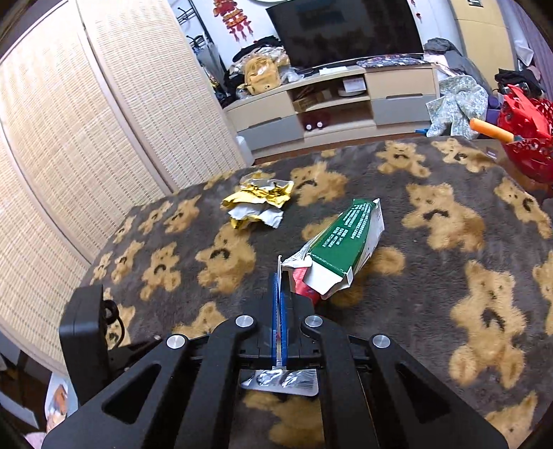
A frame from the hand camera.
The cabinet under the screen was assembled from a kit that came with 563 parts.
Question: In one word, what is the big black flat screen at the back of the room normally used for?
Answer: Watching

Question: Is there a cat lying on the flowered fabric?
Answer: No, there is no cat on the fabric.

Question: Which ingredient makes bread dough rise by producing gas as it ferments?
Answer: Yeast

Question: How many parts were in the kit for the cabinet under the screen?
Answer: The cabinet's kit came with 563 parts.

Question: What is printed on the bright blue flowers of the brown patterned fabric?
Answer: The flowers on the fabric are tan or golden brown, not bright blue.

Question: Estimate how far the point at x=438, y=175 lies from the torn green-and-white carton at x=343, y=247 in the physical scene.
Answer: 25.6 cm

